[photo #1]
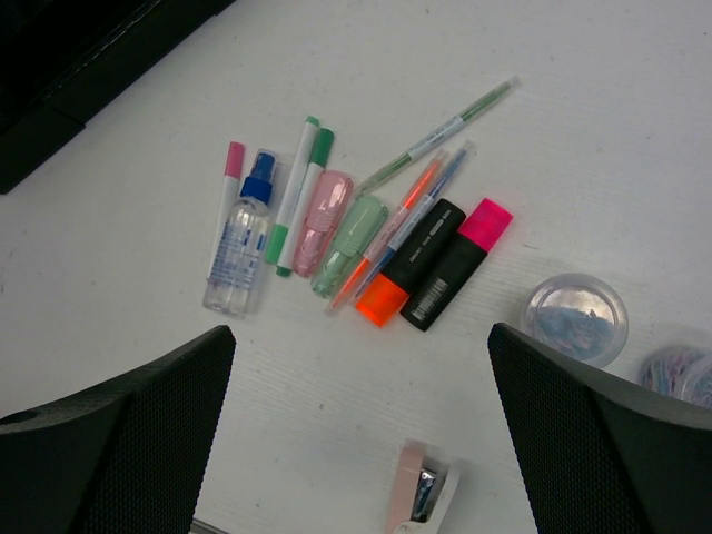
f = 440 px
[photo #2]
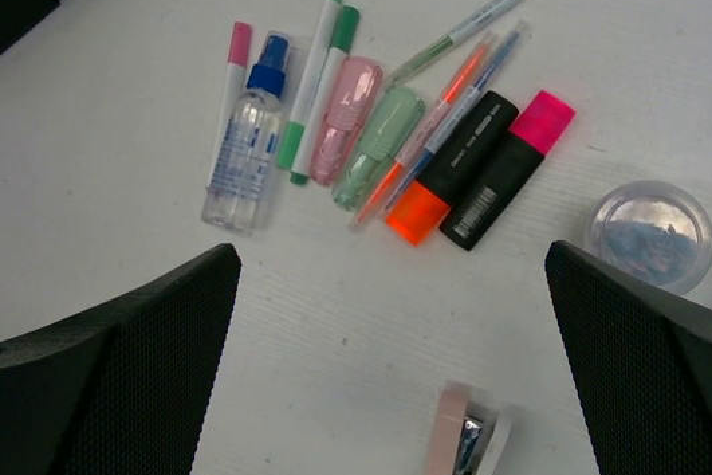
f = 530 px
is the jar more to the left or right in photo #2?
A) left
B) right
B
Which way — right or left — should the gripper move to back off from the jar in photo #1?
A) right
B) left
B
